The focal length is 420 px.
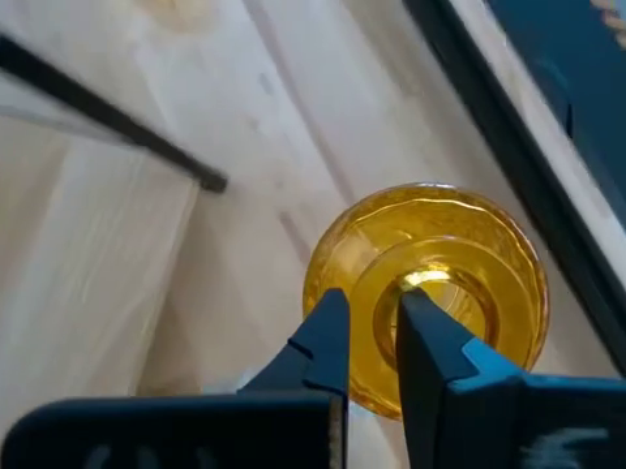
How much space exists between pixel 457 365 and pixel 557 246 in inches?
8.75

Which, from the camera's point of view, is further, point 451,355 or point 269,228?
point 269,228

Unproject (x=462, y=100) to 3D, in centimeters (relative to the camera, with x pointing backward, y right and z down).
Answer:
(-27.0, 9.7, -8.6)

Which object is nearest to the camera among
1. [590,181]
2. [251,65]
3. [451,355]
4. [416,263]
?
[451,355]

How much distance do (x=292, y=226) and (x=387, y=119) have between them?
0.094 meters

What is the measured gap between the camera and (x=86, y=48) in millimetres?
320

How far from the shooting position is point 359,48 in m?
0.285

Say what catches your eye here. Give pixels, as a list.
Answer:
- amber vase (431, 293)

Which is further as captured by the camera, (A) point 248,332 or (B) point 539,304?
(A) point 248,332

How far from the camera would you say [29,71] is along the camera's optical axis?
0.413 feet

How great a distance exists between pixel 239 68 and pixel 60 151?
0.128 metres

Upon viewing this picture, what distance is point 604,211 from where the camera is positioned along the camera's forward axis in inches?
9.54

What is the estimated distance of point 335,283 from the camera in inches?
4.54

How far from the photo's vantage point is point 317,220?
0.279 metres

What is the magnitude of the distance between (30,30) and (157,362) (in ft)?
0.892

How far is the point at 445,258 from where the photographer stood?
0.110 metres

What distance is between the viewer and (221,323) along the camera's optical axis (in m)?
0.283

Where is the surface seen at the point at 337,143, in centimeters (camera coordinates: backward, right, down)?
(-28.2, 1.6, -6.0)
